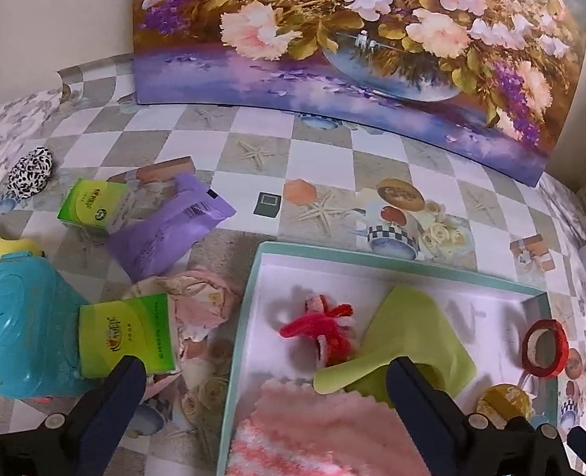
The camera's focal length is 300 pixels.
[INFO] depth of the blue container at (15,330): 9.4 centimeters
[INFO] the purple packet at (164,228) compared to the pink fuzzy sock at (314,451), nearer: the pink fuzzy sock
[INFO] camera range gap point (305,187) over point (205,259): 4.9 centimeters
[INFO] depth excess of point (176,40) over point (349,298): 5.6 centimeters
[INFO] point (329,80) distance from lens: 30.8 centimeters
